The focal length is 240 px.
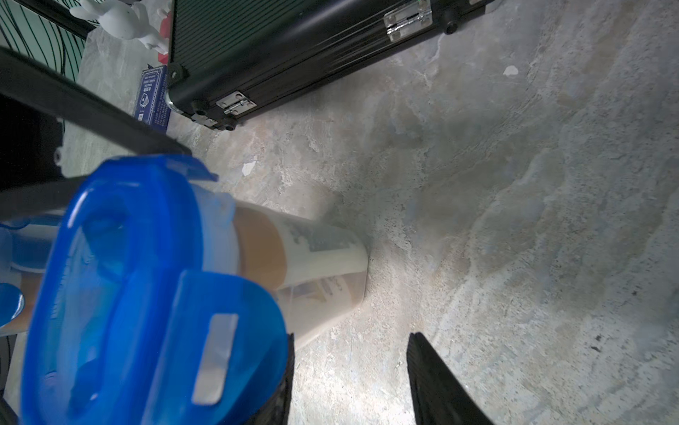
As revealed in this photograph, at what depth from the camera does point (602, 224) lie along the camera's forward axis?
0.140 meters

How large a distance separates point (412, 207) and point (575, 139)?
0.353 feet

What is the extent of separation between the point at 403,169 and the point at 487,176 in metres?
0.059

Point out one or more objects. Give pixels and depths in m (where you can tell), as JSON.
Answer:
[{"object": "plastic container", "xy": [319, 253]}, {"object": "small dark-blue card box", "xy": [152, 99], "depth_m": 0.331}]

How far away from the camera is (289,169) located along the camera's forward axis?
0.238m

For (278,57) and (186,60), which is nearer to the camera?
(278,57)

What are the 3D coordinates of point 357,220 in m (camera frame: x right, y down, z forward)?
(0.010, 0.008, 0.201)

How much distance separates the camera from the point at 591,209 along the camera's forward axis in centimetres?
14.3

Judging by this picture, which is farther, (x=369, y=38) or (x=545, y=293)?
(x=369, y=38)

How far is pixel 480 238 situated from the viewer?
0.536 ft

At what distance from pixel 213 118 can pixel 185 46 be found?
64 millimetres

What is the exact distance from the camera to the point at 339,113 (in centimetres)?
22.4

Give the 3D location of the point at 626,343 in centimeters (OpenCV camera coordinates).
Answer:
(15.3, 6.8, 12.9)

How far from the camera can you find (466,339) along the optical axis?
0.158m

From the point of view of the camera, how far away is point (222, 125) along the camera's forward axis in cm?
26.7

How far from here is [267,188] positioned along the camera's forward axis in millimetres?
246

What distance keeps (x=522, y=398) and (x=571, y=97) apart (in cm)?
17.9

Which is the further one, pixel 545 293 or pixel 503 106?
pixel 503 106
